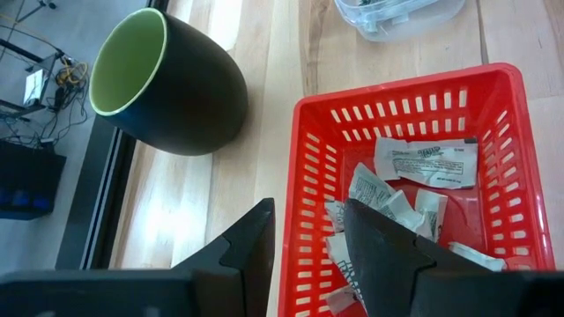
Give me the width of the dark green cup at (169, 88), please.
Looks like 4.9in.
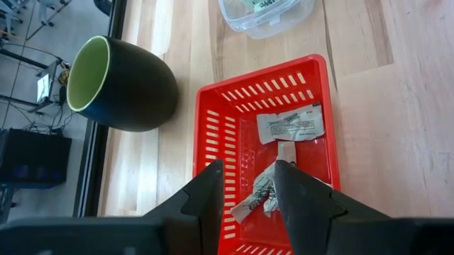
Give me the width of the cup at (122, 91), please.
Looks like 4.9in.
